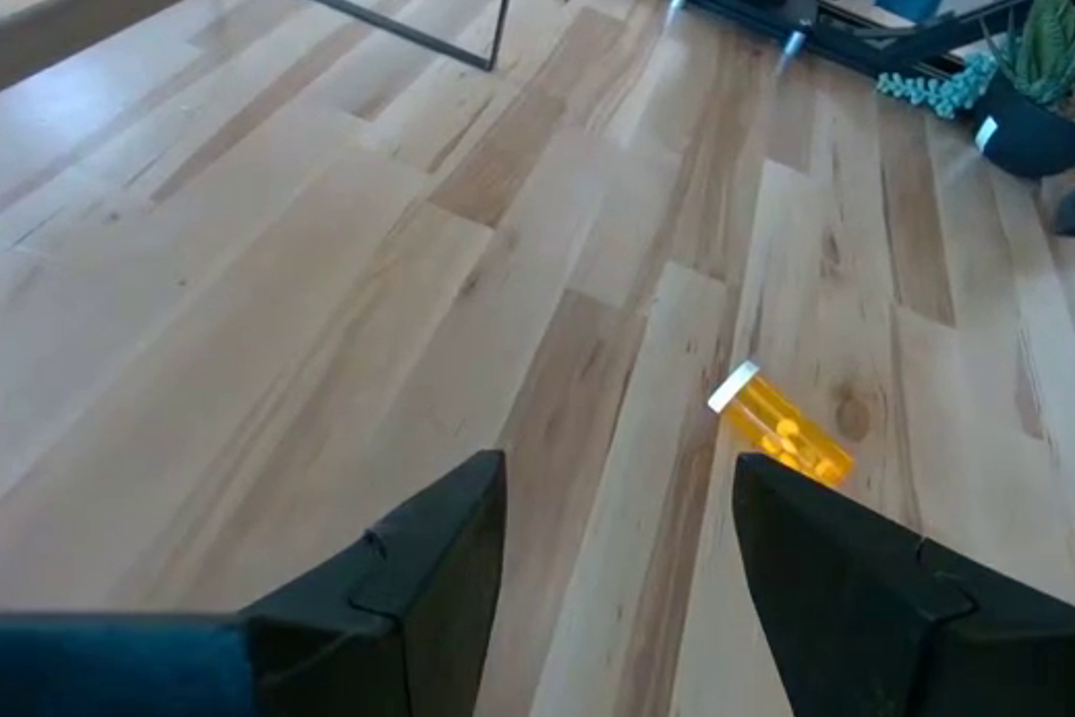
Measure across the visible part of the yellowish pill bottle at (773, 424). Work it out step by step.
Real size: about 6.5 cm
Endpoints: (728, 380), (836, 486)
Size in pixels = sqrt((836 - 728)^2 + (486 - 380)^2) = 151 px
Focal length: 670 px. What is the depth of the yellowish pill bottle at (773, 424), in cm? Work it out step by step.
Distance from the camera = focal length * real size / size in pixels = 670 * 6.5 / 151 = 28.8 cm
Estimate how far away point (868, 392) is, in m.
0.343
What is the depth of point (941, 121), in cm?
57.5
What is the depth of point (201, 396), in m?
0.249
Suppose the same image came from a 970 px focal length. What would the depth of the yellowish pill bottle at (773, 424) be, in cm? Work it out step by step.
Distance from the camera = focal length * real size / size in pixels = 970 * 6.5 / 151 = 41.8 cm
